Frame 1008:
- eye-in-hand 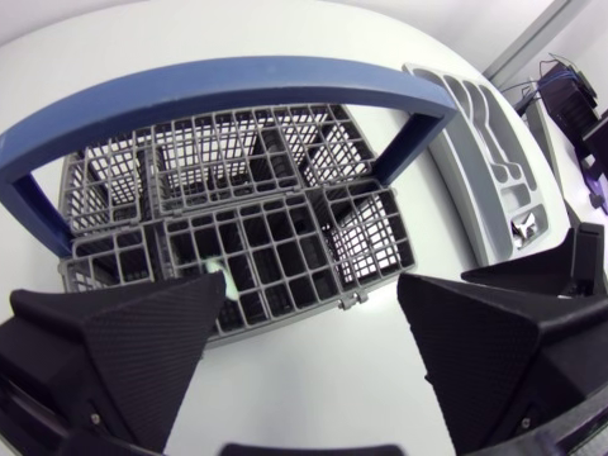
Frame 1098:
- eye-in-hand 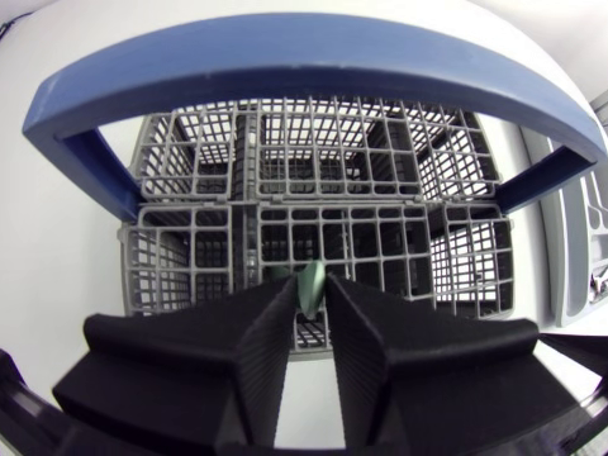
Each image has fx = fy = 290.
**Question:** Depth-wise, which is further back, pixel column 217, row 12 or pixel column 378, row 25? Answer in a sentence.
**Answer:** Out of pixel column 217, row 12 and pixel column 378, row 25, the one further from the camera is pixel column 217, row 12.

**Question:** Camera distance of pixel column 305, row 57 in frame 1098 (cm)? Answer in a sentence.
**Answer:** The image puts pixel column 305, row 57 in frame 1098 at a depth of 3.9 centimetres.

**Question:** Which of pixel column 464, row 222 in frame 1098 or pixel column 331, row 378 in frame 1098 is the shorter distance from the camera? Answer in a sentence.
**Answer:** In the depth comparison of pixel column 464, row 222 in frame 1098 and pixel column 331, row 378 in frame 1098, the closer one is pixel column 464, row 222 in frame 1098.

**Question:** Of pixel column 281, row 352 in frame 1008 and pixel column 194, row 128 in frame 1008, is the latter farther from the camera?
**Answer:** No.

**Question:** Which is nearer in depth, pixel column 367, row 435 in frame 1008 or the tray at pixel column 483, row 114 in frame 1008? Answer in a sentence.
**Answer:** Of the two, pixel column 367, row 435 in frame 1008 and the tray at pixel column 483, row 114 in frame 1008, the one nearest the camera is pixel column 367, row 435 in frame 1008.

